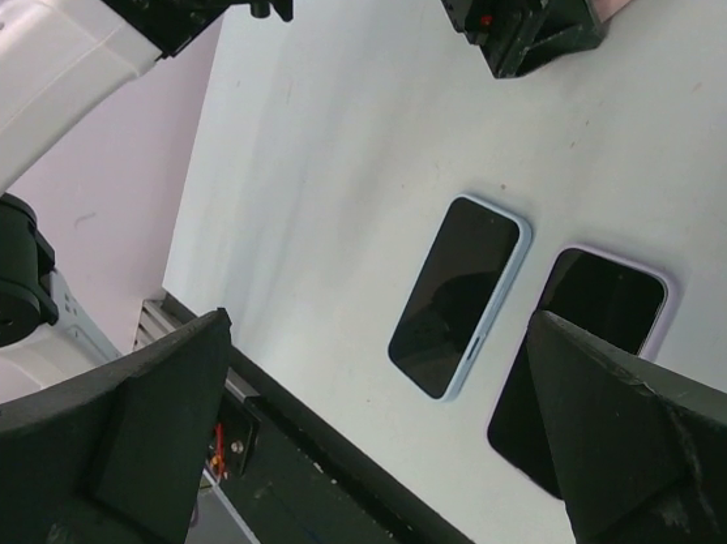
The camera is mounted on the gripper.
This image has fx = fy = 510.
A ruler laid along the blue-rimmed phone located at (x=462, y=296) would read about 148 millimeters.
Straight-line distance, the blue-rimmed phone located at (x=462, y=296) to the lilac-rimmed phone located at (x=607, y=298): 107 millimeters.
